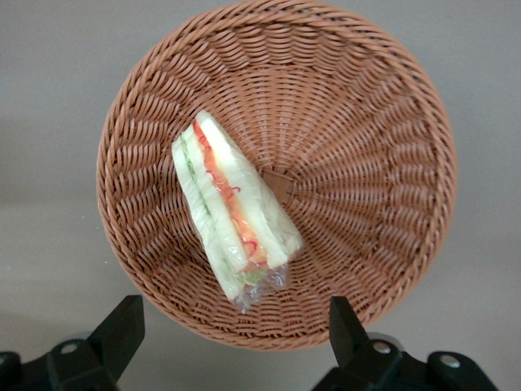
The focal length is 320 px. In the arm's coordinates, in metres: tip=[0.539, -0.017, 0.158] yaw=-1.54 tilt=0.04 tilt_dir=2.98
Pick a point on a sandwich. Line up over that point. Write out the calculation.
Sandwich: at (232, 217)
Spot straight below the gripper: (242, 275)
Error right in the image ≈ -0.008 m
Error up in the image ≈ 0.030 m
Image right, in the arm's axes = (cos(yaw), sin(yaw)) = (cos(-1.54), sin(-1.54)) = (0.031, -1.000)
Image up, in the arm's axes = (-sin(yaw), cos(yaw)) = (1.000, 0.031)
Move = error right × image right + error up × image up = -0.008 × (0.031, -1.000) + 0.030 × (1.000, 0.031) = (0.030, 0.009) m
Target = tip + move = (0.539, -0.017) + (0.030, 0.009) = (0.569, -0.008) m
Length of the move = √(0.030² + 0.009²) = 0.031 m
Lined up before the move (within 0.02 m)? 0.031 ≥ 0.02, so no
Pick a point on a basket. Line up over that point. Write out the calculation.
Basket: at (391, 163)
Spot straight below the gripper: (242, 275)
Error right in the image ≈ 0.129 m
Error up in the image ≈ 0.057 m
Image right, in the arm's axes = (cos(yaw), sin(yaw)) = (cos(-1.54), sin(-1.54)) = (0.031, -1.000)
Image up, in the arm's axes = (-sin(yaw), cos(yaw)) = (1.000, 0.031)
Move = error right × image right + error up × image up = 0.129 × (0.031, -1.000) + 0.057 × (1.000, 0.031) = (0.061, -0.127) m
Target = tip + move = (0.539, -0.017) + (0.061, -0.127) = (0.600, -0.144) m
Length of the move = √(0.061² + (-0.127)²) = 0.141 m
Lined up before the move (within 0.02 m)? 0.141 ≥ 0.02, so no
